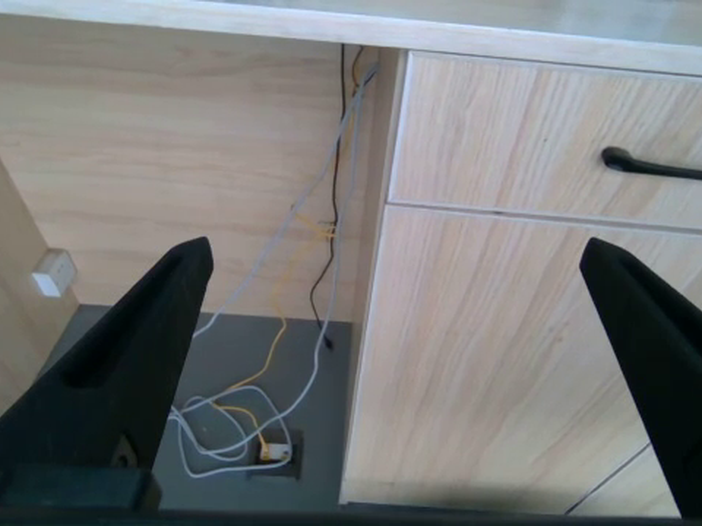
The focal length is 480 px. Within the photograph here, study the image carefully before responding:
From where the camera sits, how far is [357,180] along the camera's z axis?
0.854 m

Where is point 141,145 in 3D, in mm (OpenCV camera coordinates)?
(-380, -212, 866)

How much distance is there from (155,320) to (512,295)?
0.421m

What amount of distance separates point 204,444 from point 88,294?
0.503 meters

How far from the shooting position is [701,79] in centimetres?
31.6

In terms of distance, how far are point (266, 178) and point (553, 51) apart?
25.17 inches

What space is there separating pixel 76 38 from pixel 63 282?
559mm

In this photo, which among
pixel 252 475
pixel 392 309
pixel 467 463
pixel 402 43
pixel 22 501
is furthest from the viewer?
pixel 252 475

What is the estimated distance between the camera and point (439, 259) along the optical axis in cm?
44.4

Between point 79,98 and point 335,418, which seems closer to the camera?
point 79,98

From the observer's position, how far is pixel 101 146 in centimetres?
87.9

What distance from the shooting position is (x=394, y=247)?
1.445 ft

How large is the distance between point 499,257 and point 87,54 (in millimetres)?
718

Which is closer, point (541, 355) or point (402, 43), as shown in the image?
point (402, 43)

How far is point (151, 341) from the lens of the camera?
96mm

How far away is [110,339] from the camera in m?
0.092

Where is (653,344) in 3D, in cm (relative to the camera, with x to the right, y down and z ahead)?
(6.5, 1.7, 9.8)

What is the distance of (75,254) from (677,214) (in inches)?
45.84

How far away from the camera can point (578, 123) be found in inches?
13.53

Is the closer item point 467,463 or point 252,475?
point 467,463

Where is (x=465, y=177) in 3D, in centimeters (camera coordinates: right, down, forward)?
(9.3, -6.9, 38.4)

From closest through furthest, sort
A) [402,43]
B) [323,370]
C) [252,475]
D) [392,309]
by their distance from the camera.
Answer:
1. [402,43]
2. [392,309]
3. [252,475]
4. [323,370]

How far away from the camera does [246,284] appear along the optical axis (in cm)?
110.2
